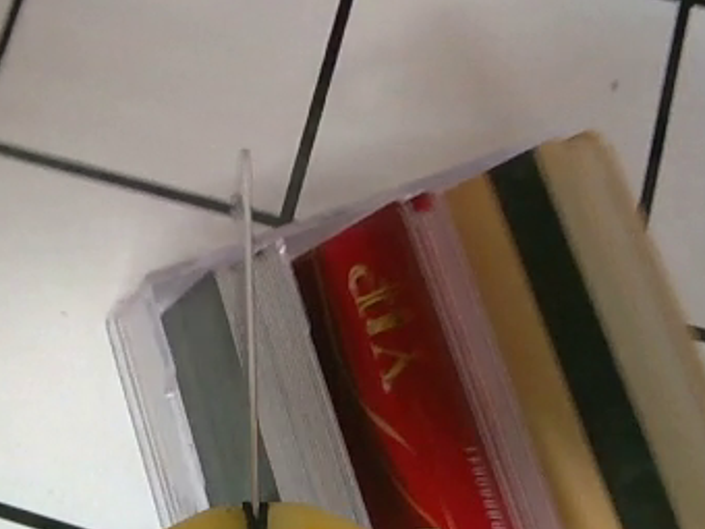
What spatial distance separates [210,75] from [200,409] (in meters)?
0.108

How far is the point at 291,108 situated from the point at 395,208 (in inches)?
3.12

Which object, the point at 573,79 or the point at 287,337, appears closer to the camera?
the point at 287,337

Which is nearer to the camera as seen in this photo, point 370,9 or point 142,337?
point 142,337

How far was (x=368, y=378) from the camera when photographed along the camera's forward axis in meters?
0.188

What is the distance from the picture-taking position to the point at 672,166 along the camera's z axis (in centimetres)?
25.3

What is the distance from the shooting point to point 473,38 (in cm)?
25.5

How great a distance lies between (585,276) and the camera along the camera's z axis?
17.4 centimetres

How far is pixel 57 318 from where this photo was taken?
9.02 inches

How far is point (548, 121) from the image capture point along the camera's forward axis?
0.828ft

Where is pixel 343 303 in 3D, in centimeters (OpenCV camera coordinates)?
(-0.3, 0.9, 19.1)

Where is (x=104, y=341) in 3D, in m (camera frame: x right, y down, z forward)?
(-0.071, 0.022, 0.229)

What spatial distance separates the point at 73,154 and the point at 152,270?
1.71 inches

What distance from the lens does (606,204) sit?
0.173m

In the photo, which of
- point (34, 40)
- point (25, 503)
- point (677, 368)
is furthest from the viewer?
point (34, 40)

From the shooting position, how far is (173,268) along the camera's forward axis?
0.234m

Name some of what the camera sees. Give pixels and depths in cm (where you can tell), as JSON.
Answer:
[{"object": "red VIP card", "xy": [409, 411], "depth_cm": 18.2}, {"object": "thin dark card", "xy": [247, 328]}, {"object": "tan-gold card", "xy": [606, 370], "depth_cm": 17.2}, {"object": "clear rack", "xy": [171, 370]}]
